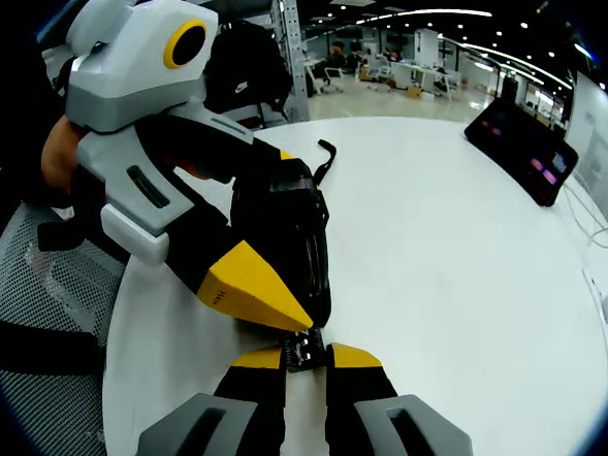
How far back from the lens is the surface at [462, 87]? I'd say 315.1 centimeters.
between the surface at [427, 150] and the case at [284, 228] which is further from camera It's the surface at [427, 150].
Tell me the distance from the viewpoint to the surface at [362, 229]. 18.5 centimeters or so.
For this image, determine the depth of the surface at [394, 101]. Its depth is about 266.7 centimeters.
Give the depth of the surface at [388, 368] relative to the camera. Around 10.8 centimeters.
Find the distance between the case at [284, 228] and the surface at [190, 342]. Looks like 12.5 centimeters.
